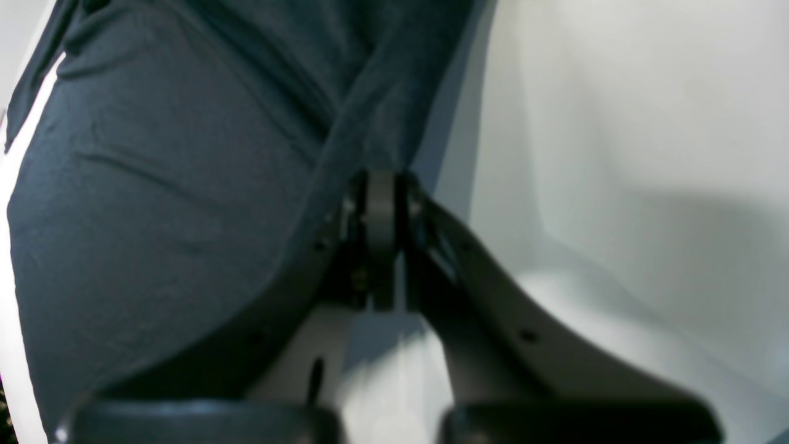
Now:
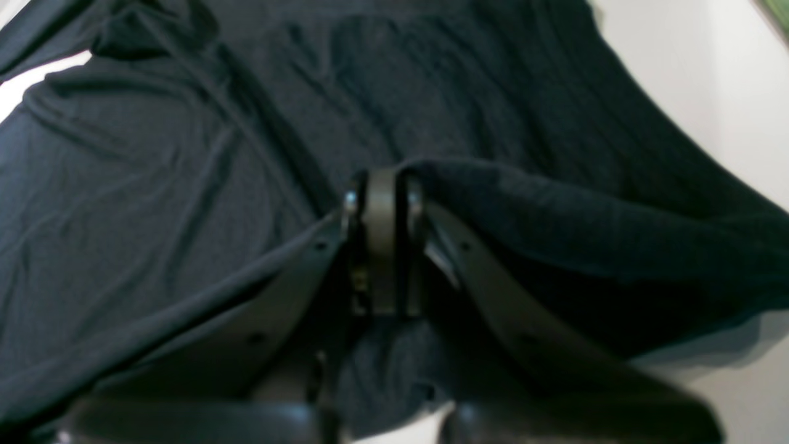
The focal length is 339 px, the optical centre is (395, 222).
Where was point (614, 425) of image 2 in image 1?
on the gripper
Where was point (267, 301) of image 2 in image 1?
on the gripper
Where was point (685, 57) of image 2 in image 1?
out of view
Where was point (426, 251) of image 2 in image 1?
on the gripper
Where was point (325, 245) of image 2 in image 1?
on the gripper
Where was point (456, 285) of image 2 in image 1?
on the gripper
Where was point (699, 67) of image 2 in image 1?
out of view
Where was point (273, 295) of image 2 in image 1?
on the gripper
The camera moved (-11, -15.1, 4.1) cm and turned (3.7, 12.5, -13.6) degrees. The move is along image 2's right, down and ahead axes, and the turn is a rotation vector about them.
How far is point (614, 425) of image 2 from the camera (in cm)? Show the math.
In image 1: it moves with the camera, so can't triangulate
Depth by eye ≈ 3.7 cm
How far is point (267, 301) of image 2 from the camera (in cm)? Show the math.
In image 1: it moves with the camera, so can't triangulate
Depth by eye ≈ 6.7 cm
